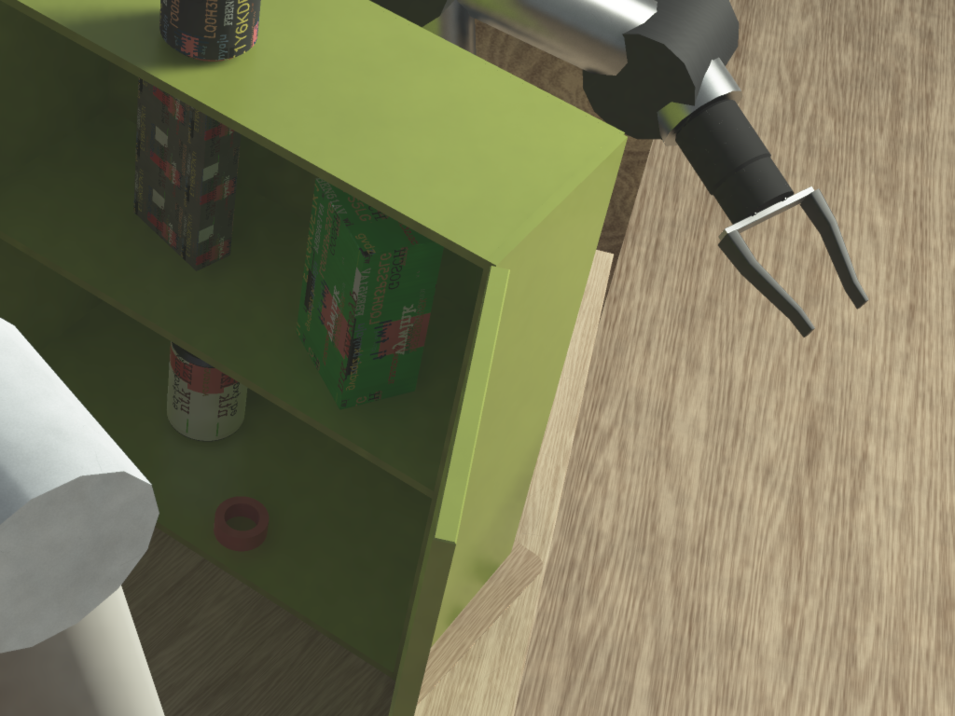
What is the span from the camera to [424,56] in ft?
4.553

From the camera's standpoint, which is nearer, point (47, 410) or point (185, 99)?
point (47, 410)

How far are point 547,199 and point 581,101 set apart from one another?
725 millimetres

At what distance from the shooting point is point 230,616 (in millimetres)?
1612

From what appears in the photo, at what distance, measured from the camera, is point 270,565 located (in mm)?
1647

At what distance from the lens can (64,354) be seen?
5.851ft

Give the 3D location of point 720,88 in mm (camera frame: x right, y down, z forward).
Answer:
(211, -234, 1585)

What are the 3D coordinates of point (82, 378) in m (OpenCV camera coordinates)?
(-0.381, 0.020, 1.765)

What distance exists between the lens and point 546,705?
259.5 cm

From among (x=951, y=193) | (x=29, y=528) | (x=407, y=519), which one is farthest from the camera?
(x=951, y=193)

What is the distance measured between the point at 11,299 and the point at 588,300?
2.028 feet

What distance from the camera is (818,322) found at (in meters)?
3.253

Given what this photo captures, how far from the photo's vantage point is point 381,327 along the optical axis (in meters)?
1.406

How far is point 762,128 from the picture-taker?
3.626m

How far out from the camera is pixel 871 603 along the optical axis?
282.1 cm

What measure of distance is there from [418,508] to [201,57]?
1.805ft

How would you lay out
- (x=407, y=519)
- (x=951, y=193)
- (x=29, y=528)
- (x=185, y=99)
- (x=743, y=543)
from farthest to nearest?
(x=951, y=193), (x=743, y=543), (x=407, y=519), (x=185, y=99), (x=29, y=528)

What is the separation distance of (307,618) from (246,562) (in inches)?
3.13

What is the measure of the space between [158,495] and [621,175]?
67.5cm

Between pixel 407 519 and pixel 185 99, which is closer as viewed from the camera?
pixel 185 99

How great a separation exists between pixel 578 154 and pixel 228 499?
0.527 metres

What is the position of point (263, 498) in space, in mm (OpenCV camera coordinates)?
(-199, 130, 1699)
